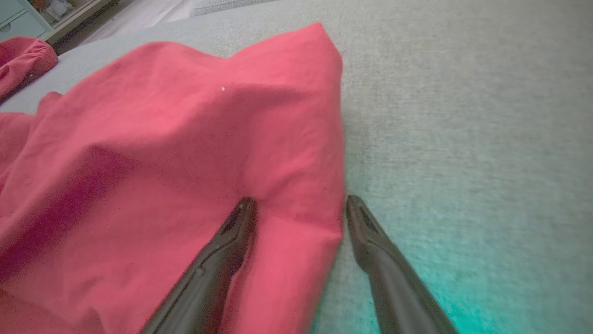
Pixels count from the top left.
Seen from the camera, the garment seen at [185, 152] lies at a depth of 88 mm.
The Euclidean distance from pixel [278, 138] to pixel [274, 19] measures 193 mm.
distance from pixel [540, 203] to the garment seen at [185, 152] is roughly 140 mm
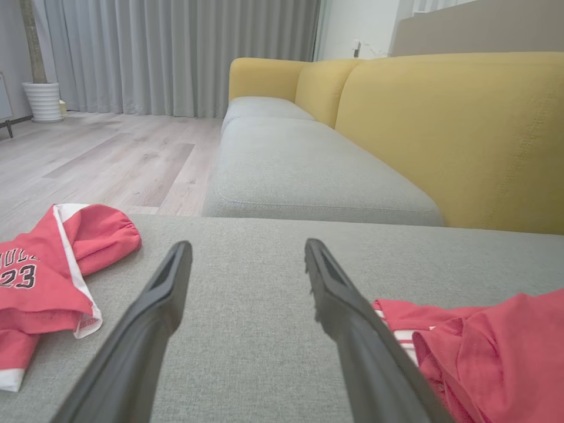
Seen from the camera, the jersey seen at [6, 294] lies at a depth of 210 mm.
The Euclidean distance from the jersey seen at [6, 294] to pixel [155, 56] measures 3801 mm.
distance from the garment seen at [510, 347] to pixel [531, 200] is roughly 563 mm
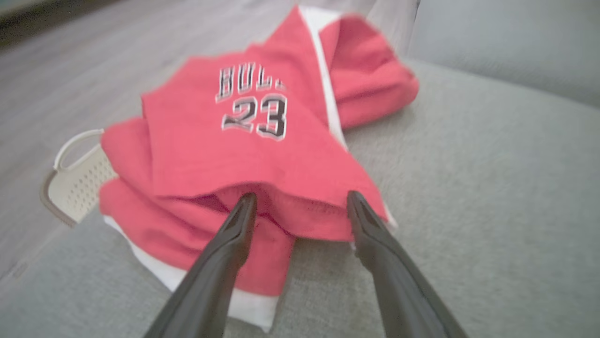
Seen from the camera, the cream perforated basket seen at [75, 178] lies at a depth of 436 mm.
The Euclidean distance from the garment seen at [243, 141] to the cream perforated basket seen at [75, 178] measures 526 mm.
distance from pixel [173, 132] to pixel [346, 156] is roughly 100 mm
